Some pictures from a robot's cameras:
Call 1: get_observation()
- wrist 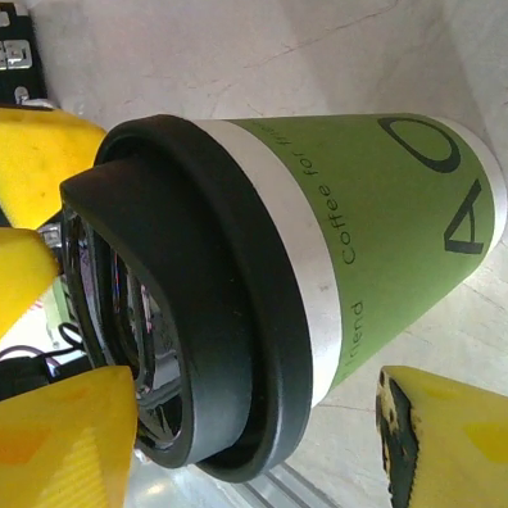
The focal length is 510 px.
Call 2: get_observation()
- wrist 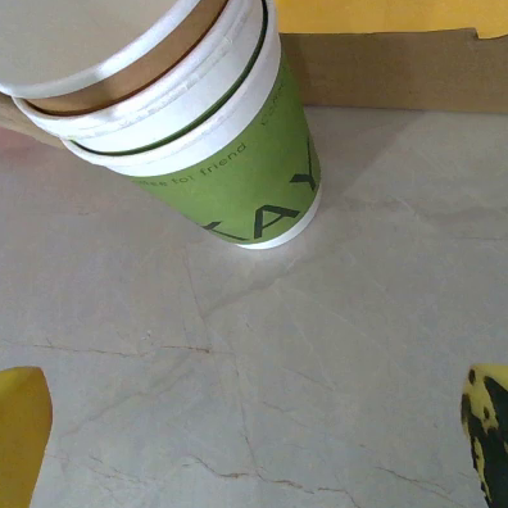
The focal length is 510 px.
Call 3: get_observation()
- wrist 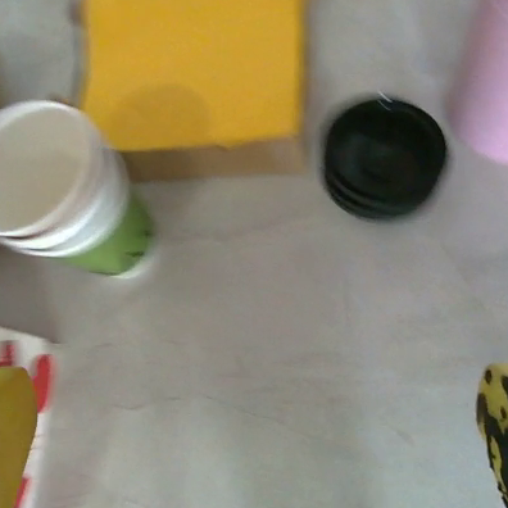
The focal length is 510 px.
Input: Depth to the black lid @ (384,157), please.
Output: 36.9 cm.
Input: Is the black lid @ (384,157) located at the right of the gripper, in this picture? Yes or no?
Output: Yes.
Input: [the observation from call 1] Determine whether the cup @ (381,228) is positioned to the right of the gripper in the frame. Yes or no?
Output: Yes.
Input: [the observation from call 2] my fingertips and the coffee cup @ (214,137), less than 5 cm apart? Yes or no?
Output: No.
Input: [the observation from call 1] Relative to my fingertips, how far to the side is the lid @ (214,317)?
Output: Left 0.7 cm.
